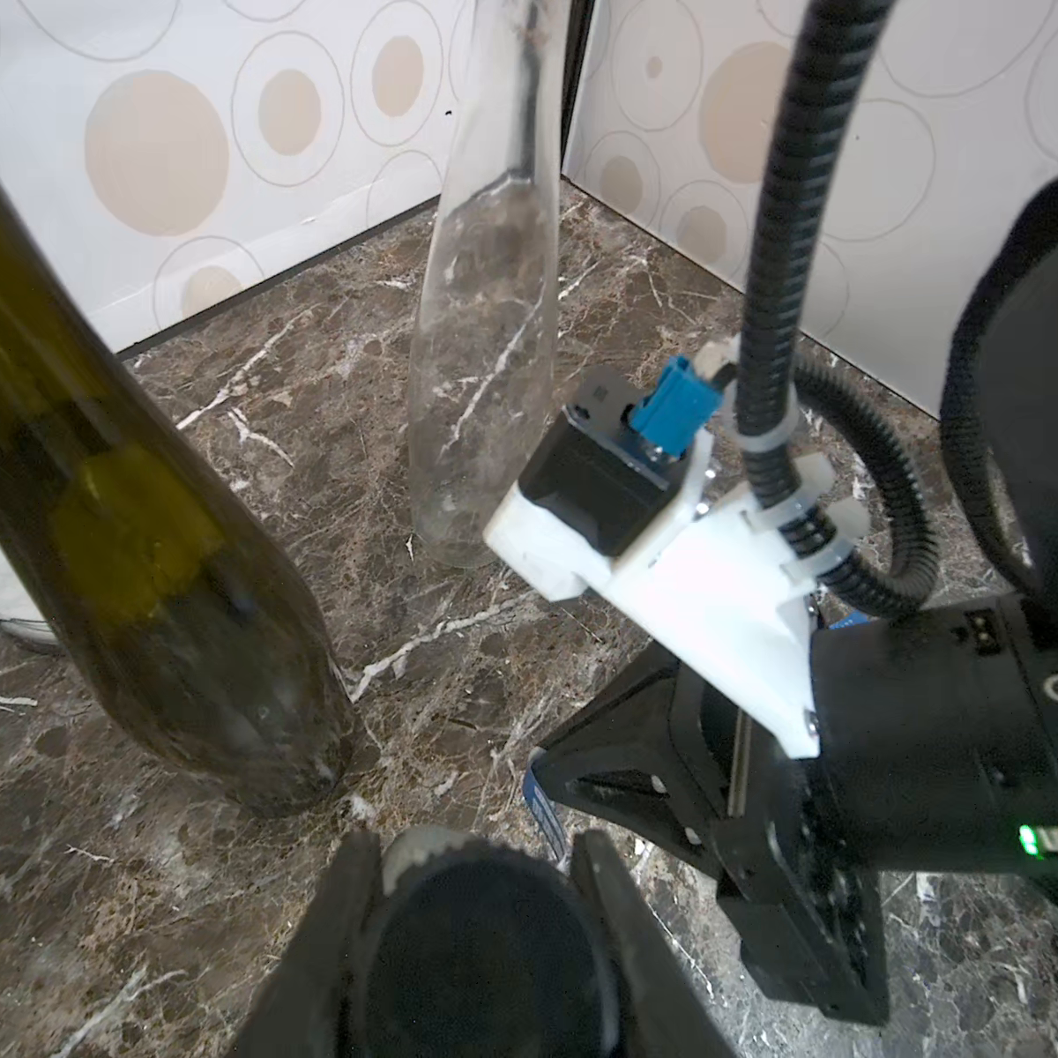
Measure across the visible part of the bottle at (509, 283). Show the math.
Actual span ≈ 5.4 cm
Edges: (426, 277), (557, 287)
Span in pixels = √((557 − 426)² + (287 − 277)²) = 131 px
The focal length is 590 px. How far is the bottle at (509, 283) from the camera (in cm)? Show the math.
Distance from the camera = focal length × actual span / span in pixels = 590 × 5.4 / 131 = 24.3 cm
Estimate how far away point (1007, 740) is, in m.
0.119
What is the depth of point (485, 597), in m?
0.382
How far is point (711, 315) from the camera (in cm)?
54.1
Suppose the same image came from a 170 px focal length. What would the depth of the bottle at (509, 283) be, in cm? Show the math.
Distance from the camera = focal length × actual span / span in pixels = 170 × 5.4 / 131 = 7.0 cm
